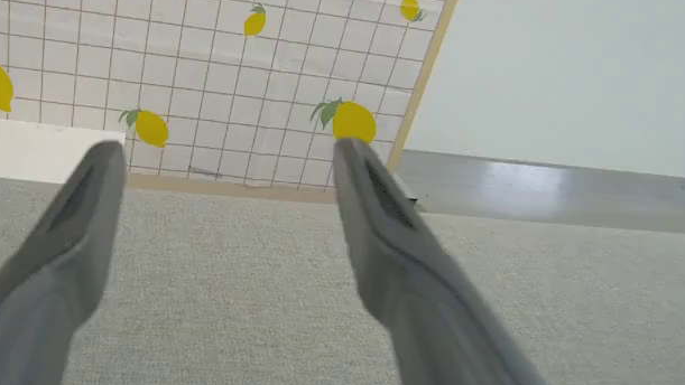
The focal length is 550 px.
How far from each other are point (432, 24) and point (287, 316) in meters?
0.690

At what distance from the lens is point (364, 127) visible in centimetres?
94.9

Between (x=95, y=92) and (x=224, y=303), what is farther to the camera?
(x=95, y=92)

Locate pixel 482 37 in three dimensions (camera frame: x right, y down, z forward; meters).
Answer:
(0.268, -0.306, 1.137)

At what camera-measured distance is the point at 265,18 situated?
0.795m

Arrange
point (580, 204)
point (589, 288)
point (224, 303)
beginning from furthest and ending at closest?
point (580, 204) → point (589, 288) → point (224, 303)

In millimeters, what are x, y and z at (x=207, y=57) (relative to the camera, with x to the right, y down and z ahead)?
(-200, -204, 802)

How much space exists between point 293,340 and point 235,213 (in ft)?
0.357

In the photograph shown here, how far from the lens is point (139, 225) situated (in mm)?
326

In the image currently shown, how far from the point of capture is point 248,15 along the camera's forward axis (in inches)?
30.85

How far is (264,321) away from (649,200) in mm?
1454

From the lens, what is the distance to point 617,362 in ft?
1.138

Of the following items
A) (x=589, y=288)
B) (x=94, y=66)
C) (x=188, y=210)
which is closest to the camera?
(x=188, y=210)

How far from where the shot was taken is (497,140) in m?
1.296

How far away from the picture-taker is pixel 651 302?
1.379 feet

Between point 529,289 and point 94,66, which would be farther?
point 94,66

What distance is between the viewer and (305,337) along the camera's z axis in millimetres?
289

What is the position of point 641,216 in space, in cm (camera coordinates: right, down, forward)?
(66.2, 4.6, 144.3)

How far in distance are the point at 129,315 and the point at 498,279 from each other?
232 millimetres

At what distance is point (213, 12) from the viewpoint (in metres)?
0.765

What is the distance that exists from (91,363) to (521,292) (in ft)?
0.852

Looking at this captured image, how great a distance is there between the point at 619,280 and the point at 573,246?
0.038 m

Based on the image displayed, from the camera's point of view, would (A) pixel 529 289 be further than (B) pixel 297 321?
Yes
